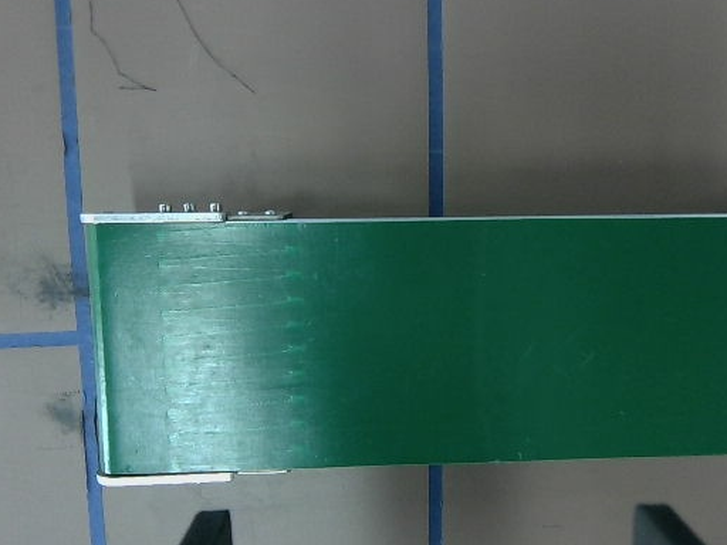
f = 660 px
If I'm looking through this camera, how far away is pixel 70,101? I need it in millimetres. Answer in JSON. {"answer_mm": 437}
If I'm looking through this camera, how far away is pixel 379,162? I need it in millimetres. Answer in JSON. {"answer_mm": 449}
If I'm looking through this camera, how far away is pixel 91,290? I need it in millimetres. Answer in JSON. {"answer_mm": 385}
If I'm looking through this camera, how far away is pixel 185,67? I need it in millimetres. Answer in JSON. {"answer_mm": 437}
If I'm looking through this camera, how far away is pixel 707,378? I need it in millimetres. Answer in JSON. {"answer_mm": 404}
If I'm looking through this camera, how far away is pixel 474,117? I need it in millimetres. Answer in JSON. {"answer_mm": 449}
